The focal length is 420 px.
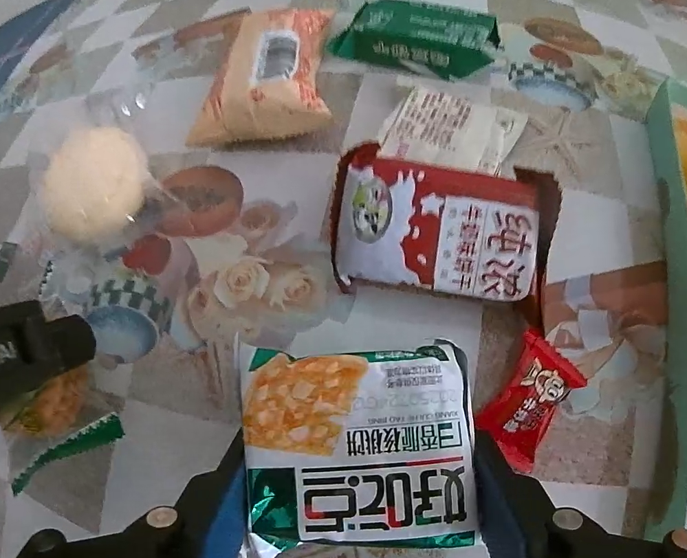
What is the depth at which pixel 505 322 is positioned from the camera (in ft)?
0.481

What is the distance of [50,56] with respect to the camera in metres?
0.297

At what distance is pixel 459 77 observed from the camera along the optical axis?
0.642 ft

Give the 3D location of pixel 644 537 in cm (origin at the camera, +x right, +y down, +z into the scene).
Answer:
(11.1, 9.1, 10.3)

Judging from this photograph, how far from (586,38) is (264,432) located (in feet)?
0.954

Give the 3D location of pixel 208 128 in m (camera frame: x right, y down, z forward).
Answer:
(-0.061, -0.070, 0.179)

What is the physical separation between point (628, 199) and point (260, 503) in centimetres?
19.2

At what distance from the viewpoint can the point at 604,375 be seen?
0.438 feet

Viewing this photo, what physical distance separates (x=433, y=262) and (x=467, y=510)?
0.250ft

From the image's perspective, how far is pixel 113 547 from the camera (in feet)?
0.206

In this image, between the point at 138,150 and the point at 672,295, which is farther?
the point at 138,150

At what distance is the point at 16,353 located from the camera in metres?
0.073

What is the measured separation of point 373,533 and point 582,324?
11.1 centimetres

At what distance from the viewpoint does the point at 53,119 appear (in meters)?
0.243

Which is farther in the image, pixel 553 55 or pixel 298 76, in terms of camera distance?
pixel 553 55

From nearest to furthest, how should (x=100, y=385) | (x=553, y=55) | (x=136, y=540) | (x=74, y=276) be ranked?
(x=136, y=540) → (x=100, y=385) → (x=74, y=276) → (x=553, y=55)

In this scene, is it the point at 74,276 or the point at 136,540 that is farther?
the point at 74,276

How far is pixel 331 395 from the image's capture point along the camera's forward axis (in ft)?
0.332

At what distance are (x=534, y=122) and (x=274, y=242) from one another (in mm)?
138

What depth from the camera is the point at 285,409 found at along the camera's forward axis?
0.331ft

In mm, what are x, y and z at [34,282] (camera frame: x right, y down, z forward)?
(-167, -3, 184)

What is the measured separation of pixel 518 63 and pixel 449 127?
91mm

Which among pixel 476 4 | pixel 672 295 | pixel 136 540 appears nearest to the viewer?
pixel 136 540
